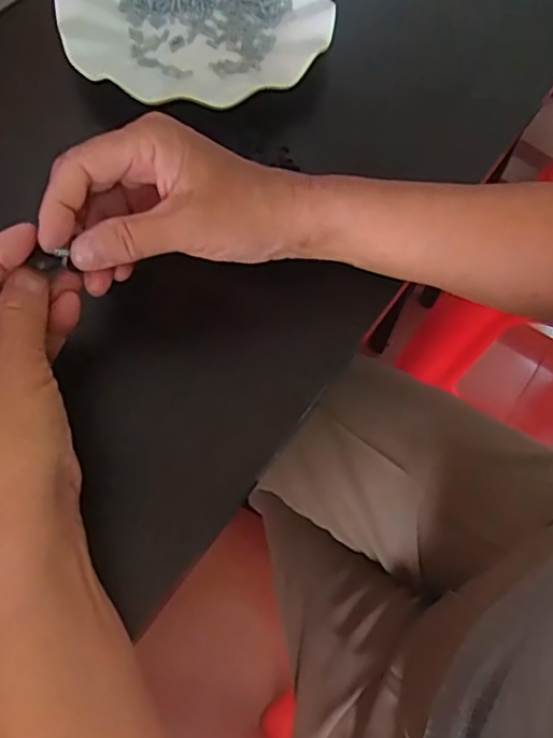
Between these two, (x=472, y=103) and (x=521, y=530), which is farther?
(x=472, y=103)

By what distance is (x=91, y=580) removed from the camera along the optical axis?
10.22 inches

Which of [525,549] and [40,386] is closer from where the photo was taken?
[40,386]

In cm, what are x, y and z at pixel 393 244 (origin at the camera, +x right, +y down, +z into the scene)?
(6.1, -6.5, 32.2)

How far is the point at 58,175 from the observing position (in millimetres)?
279

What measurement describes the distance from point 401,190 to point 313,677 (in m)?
0.330

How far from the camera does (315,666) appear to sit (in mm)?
441

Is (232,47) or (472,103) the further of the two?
(472,103)

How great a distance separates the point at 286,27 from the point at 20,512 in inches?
14.49

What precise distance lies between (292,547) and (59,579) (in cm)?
25.9

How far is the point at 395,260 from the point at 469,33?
1.062 feet

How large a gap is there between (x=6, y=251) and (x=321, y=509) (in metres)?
0.290

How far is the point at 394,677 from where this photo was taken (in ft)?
1.336

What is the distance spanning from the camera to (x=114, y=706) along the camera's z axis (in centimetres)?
23.3

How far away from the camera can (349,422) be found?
44.1cm

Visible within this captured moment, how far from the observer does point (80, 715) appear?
0.223 m

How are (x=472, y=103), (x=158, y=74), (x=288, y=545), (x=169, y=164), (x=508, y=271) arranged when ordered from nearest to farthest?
1. (x=169, y=164)
2. (x=508, y=271)
3. (x=158, y=74)
4. (x=288, y=545)
5. (x=472, y=103)

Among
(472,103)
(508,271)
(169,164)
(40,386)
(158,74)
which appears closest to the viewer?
(40,386)

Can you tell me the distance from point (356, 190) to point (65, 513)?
20.3cm

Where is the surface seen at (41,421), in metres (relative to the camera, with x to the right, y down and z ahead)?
(-0.095, 0.021, 0.259)

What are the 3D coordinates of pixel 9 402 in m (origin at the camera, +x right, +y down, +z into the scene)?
(-0.105, 0.013, 0.251)

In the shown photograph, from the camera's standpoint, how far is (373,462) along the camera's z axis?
0.441 m

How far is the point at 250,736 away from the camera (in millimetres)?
985
